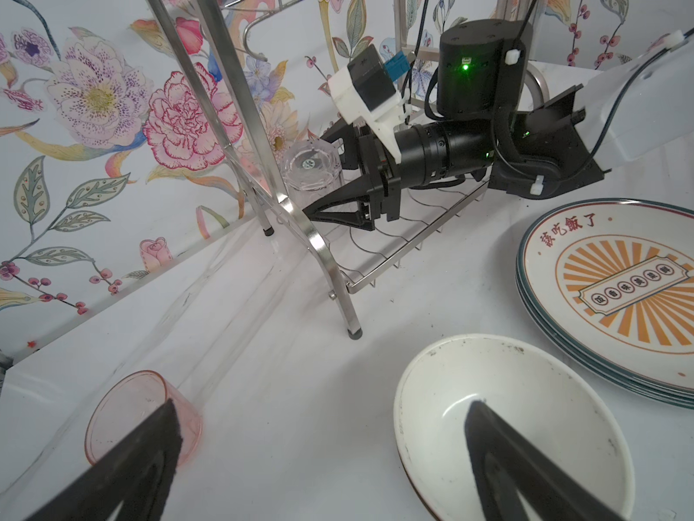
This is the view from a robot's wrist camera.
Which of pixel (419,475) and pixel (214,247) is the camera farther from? Pixel (214,247).
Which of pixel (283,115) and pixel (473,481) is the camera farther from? Pixel (283,115).
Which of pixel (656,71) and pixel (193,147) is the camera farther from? Pixel (193,147).
